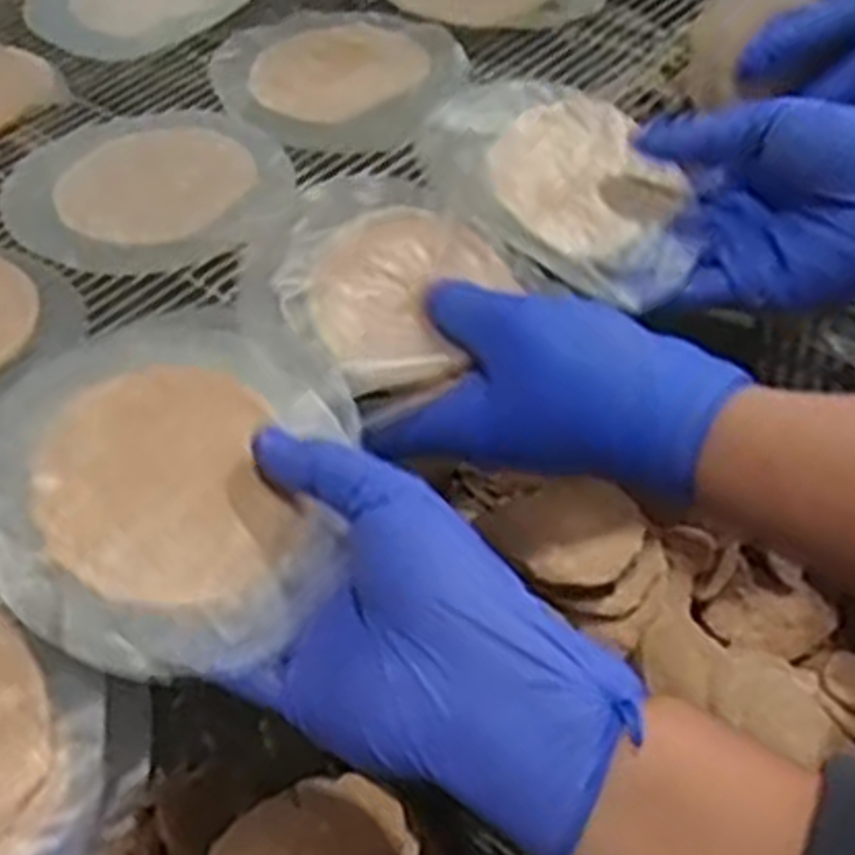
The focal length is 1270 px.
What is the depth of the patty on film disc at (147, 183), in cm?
55.1
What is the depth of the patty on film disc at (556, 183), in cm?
53.2
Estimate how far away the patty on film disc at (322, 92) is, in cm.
59.9
